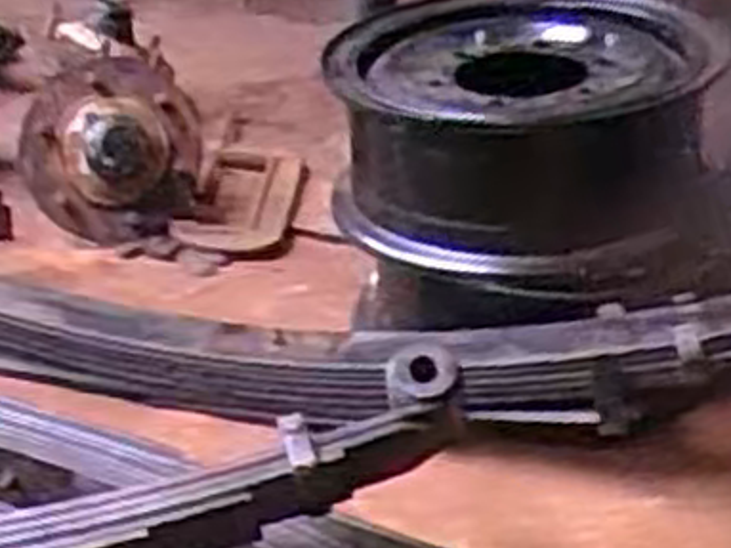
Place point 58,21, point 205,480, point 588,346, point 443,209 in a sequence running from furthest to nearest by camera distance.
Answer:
point 58,21 > point 443,209 > point 588,346 > point 205,480

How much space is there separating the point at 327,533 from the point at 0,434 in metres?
0.329

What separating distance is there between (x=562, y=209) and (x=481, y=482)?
282 mm

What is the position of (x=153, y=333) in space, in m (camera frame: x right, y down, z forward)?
(-0.222, 0.062, 1.460)

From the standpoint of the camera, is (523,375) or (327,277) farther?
(327,277)

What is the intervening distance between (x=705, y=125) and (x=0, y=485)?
74.6cm

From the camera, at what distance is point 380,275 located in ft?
5.275

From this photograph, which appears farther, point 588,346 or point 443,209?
point 443,209

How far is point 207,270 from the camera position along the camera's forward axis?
1751mm

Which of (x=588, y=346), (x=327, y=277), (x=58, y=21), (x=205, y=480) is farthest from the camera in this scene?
(x=58, y=21)

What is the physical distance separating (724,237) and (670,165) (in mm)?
87

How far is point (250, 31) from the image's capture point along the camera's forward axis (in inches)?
103.34

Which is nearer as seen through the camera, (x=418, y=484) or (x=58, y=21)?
(x=418, y=484)

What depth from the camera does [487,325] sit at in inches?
56.48

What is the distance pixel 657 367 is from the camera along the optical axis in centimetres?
130.9

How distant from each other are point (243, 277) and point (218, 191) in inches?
8.82

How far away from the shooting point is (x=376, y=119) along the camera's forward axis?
4.814ft

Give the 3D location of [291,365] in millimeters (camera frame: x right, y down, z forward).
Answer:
(-75, 92, 1407)

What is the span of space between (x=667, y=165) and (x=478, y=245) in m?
0.197

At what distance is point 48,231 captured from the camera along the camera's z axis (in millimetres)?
1813

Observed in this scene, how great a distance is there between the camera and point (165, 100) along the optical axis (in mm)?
1826

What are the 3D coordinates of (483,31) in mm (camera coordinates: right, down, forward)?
(134, -275, 1608)

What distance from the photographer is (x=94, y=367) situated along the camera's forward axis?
4.841 ft
